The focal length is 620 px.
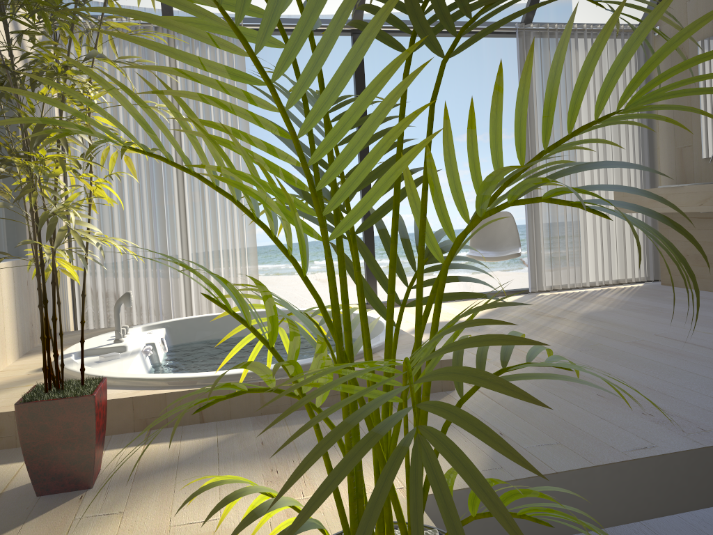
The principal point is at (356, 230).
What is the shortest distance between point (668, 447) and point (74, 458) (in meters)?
1.66

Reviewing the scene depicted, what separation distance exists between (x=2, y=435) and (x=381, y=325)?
172 cm

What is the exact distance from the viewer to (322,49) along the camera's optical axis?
24.0 inches

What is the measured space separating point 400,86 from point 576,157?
4598 mm

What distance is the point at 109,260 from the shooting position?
4.10 m

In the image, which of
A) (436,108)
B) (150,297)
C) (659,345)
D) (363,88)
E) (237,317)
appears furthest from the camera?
(436,108)

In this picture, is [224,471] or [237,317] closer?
[237,317]

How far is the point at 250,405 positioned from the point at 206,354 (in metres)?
1.09

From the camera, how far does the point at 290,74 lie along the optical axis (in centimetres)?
1471

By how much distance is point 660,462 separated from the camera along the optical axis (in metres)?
1.70

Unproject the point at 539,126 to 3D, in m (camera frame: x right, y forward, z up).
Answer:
(1.43, 4.80, 0.81)

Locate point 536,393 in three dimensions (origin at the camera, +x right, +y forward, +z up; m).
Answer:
(0.68, 2.32, -0.62)

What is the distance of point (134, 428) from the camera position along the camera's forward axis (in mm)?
2152

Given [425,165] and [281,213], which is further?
[425,165]

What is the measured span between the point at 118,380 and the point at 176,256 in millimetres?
1925

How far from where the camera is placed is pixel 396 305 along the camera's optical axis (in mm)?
4644

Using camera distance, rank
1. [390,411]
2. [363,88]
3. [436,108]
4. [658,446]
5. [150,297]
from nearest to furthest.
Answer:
[390,411] < [658,446] < [150,297] < [363,88] < [436,108]

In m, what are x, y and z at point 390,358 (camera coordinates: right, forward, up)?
(0.05, 0.87, -0.18)

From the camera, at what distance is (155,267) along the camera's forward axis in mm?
4123

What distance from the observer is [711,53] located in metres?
0.71

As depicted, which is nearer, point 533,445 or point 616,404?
point 533,445

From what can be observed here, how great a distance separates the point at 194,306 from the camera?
4243 millimetres

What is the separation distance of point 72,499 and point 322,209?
1361 millimetres
